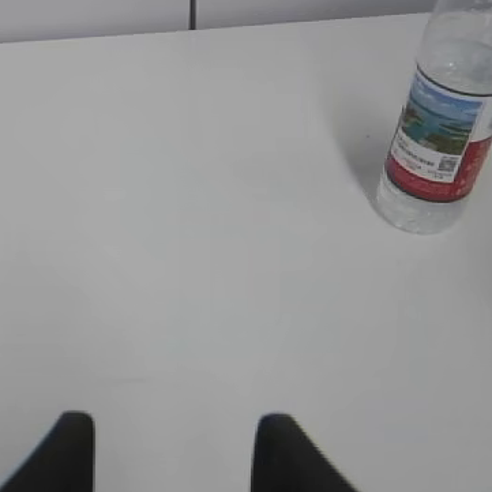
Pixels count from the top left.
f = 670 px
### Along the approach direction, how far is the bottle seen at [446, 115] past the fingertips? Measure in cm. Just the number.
31.9

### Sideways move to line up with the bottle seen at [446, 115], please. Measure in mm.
right by 167

